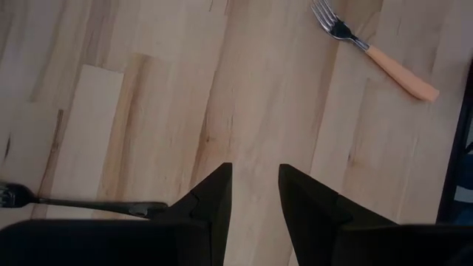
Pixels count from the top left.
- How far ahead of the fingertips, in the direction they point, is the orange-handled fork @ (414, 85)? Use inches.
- Roughly 8.3 inches ahead of the tips.
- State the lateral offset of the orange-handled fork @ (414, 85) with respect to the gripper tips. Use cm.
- It comes to 21.5 centimetres to the right.
